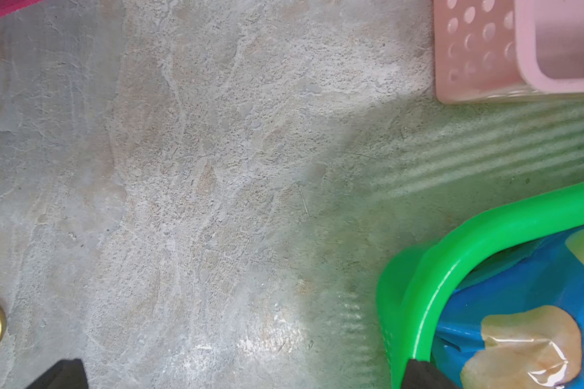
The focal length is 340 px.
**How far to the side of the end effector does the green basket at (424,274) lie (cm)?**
7.6 centimetres right

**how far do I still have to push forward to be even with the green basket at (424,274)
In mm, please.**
52 millimetres

